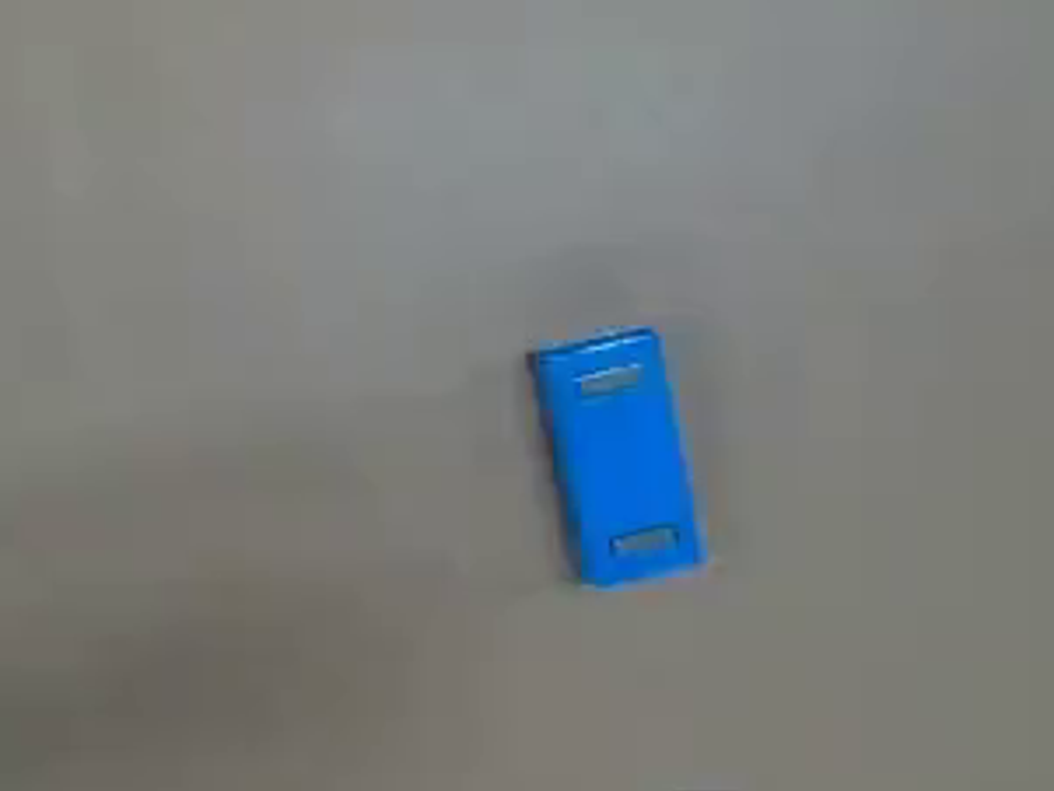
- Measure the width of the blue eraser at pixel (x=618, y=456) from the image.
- 0.058 m.
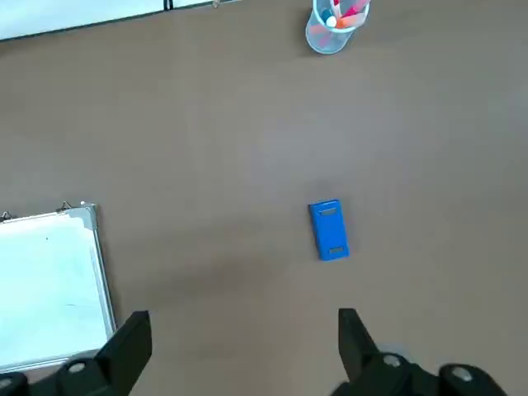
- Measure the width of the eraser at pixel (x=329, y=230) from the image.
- 0.057 m.
